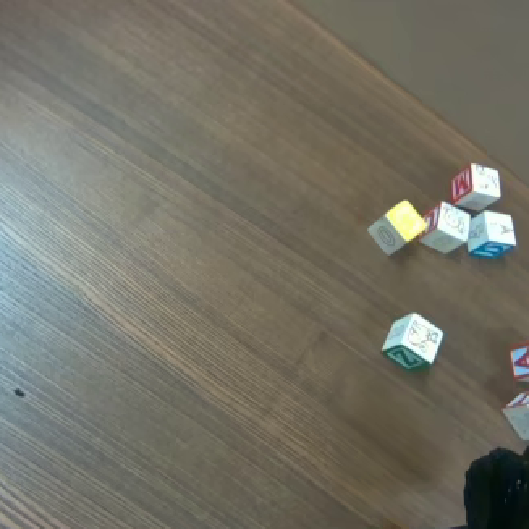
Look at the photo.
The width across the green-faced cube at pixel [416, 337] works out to 1.5 in.
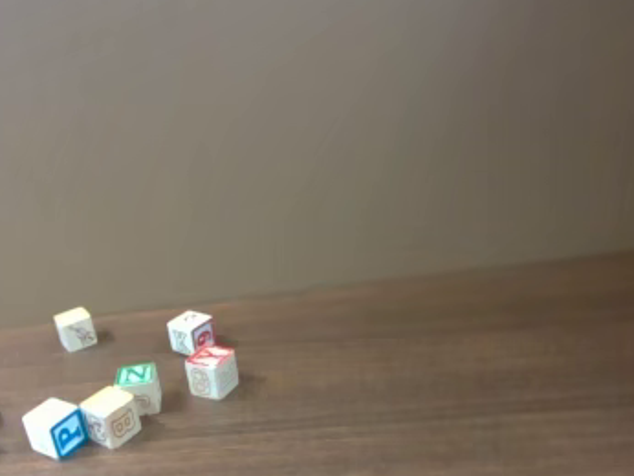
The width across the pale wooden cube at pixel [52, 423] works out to 1.7 in.
